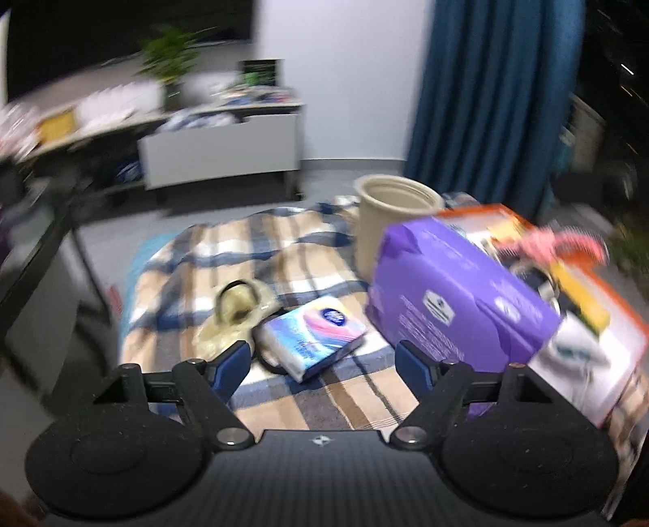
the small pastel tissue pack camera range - 23.1 centimeters
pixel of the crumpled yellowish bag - [233, 312]
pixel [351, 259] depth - 36.4 centimeters
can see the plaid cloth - yes
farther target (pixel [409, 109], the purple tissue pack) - pixel [409, 109]
